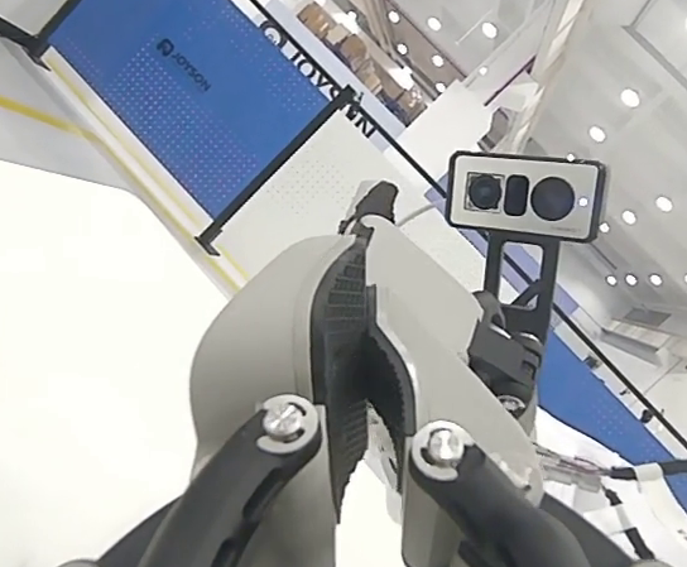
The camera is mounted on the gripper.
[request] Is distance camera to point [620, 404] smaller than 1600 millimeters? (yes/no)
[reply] no
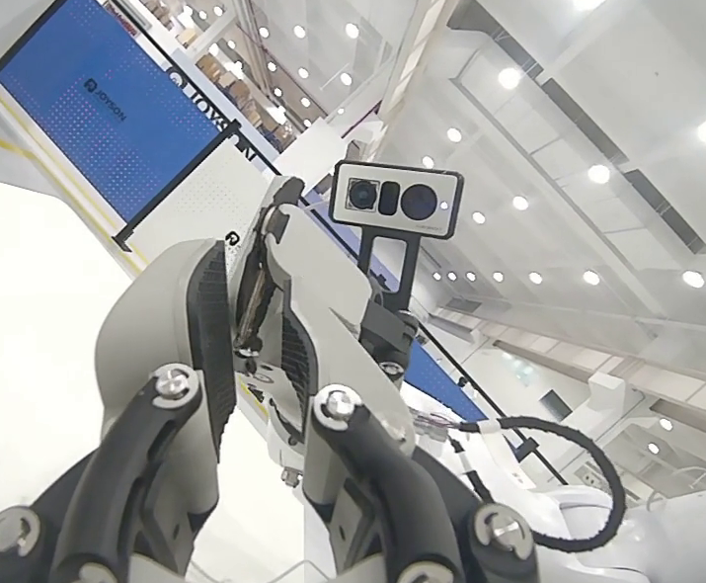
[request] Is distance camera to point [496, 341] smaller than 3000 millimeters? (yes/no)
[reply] no
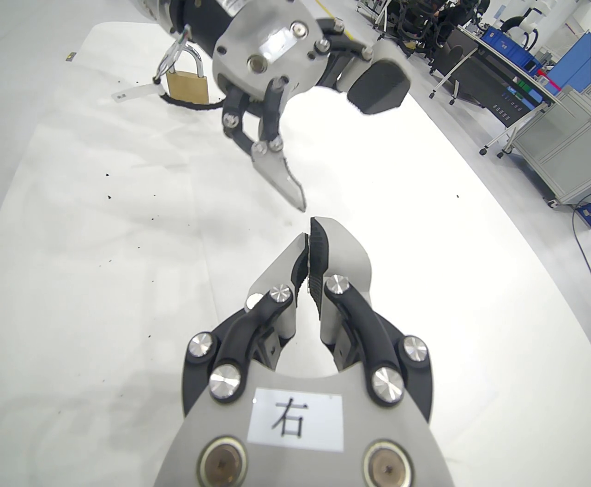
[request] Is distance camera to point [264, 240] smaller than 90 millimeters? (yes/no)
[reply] no
